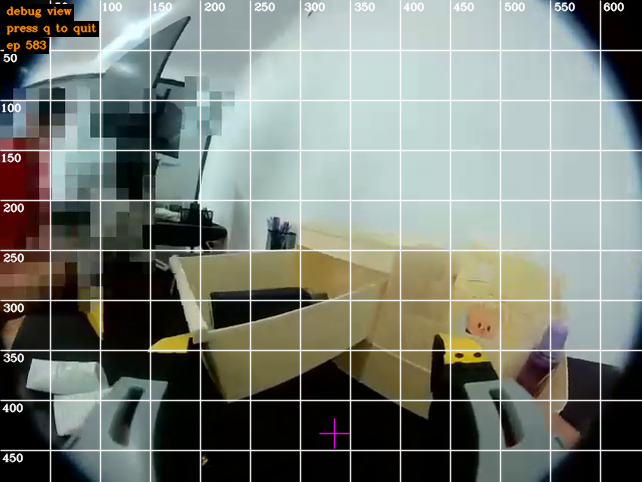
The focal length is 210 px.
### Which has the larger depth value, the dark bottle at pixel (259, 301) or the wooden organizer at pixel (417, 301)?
The wooden organizer is the more distant one.

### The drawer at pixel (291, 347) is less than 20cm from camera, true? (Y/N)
Y.

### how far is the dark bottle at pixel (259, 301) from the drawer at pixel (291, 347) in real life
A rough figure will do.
Around 7cm, point to point.

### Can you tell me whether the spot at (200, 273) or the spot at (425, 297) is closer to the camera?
Pretty sure it's the spot at (200, 273).

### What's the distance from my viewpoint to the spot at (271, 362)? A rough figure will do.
Somewhere near 11cm.

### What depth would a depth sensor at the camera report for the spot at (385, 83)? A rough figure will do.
That's 47cm.

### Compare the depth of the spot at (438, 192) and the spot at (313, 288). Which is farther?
It would be the spot at (438, 192).

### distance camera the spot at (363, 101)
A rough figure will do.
Its depth is about 53cm.

